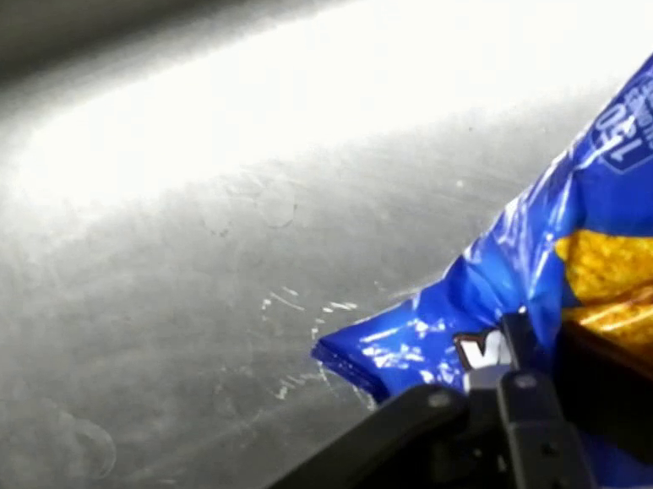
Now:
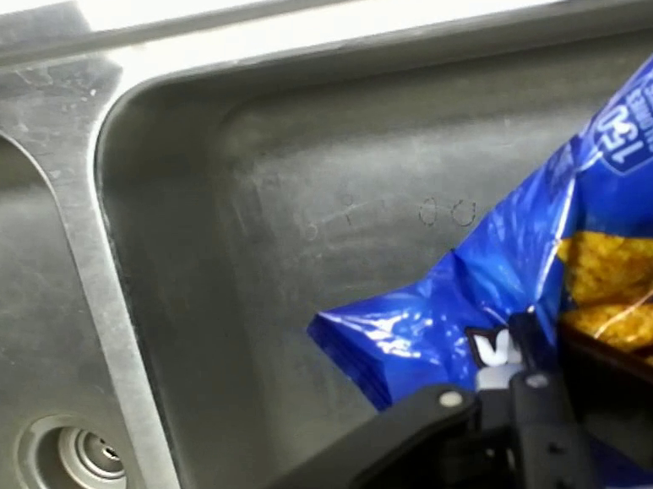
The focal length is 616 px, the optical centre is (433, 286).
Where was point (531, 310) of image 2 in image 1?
moved
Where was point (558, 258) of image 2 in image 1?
moved
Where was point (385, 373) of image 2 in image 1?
moved
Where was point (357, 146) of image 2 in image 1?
[81, 106]
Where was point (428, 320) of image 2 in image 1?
moved
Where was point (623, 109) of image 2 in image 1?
moved
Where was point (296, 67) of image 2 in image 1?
out of view
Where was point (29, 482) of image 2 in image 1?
out of view
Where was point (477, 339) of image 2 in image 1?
moved
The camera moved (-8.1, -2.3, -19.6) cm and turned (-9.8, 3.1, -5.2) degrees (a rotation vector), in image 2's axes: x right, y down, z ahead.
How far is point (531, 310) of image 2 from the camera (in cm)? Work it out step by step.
In image 1: it moved, so can't triangulate
Depth: about 15.1 cm
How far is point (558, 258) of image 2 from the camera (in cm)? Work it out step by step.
In image 1: it moved, so can't triangulate
Depth: about 14.8 cm
